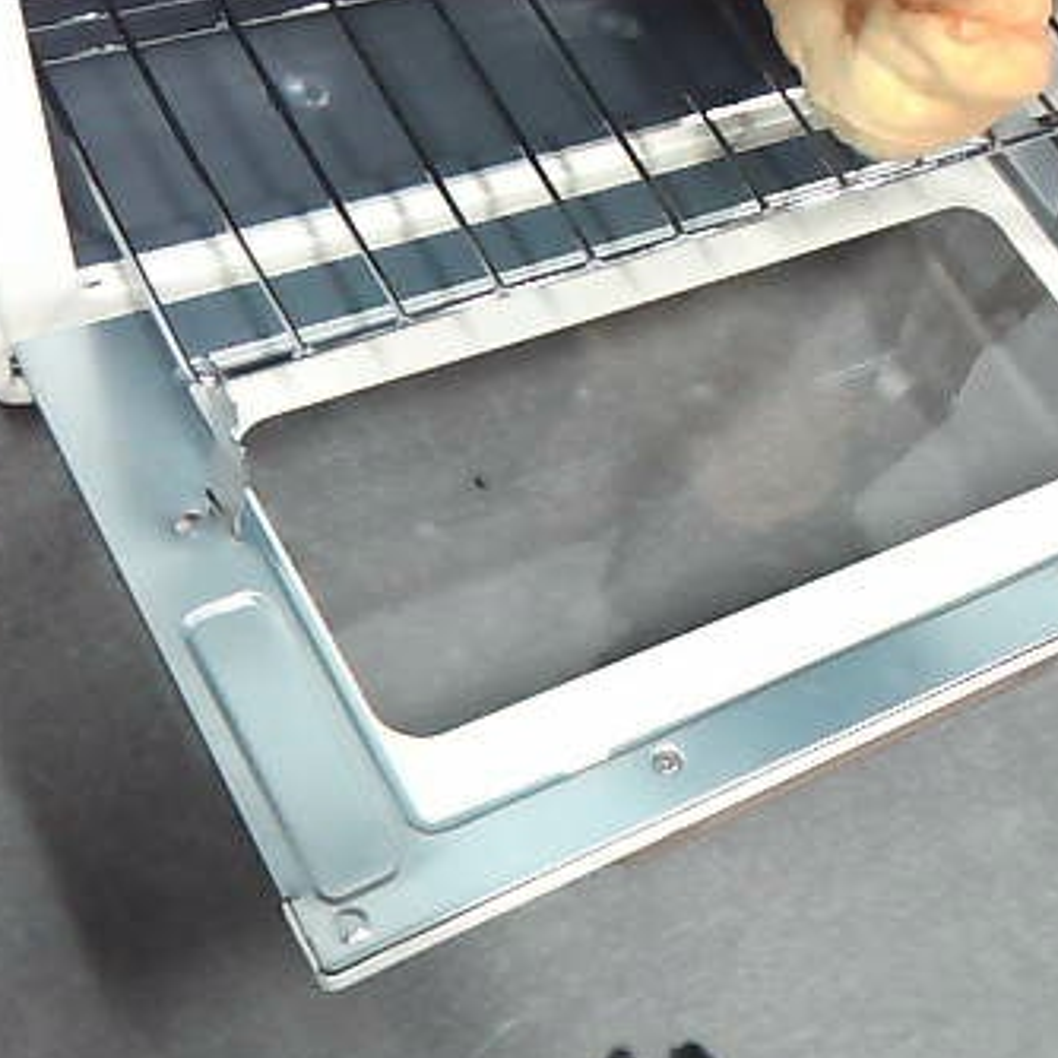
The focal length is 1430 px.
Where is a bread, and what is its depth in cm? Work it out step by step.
Position in the image: (907, 49)
Endpoints: (799, 72), (1050, 72)
Size in the image = 1050 - 799 = 251 px
Actual size ≈ 5.5 cm
Depth = focal length * actual size / size in the image = 1430 * 5.5 / 251 = 31.3 cm
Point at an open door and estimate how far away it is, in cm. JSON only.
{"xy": [669, 761], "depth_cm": 31.1}
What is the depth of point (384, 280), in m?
0.349
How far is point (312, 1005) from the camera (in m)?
0.313
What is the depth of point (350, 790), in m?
0.291
